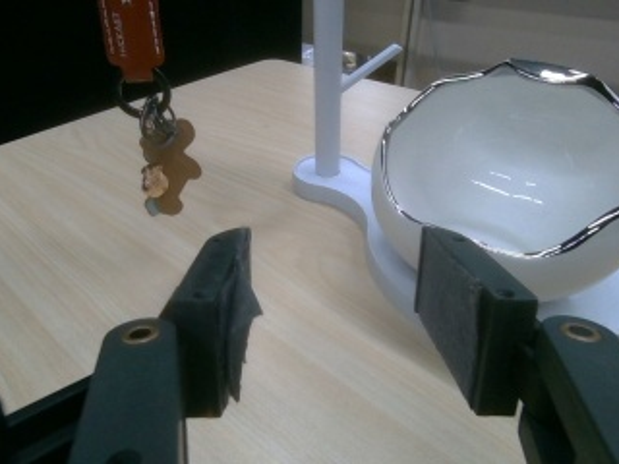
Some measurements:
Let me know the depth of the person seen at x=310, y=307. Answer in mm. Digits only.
no person in this image
Is there a bowl in view?
yes
nearer the camera? the spot at x=262, y=333 or the brown leather tag seen at x=130, y=33
brown leather tag seen at x=130, y=33
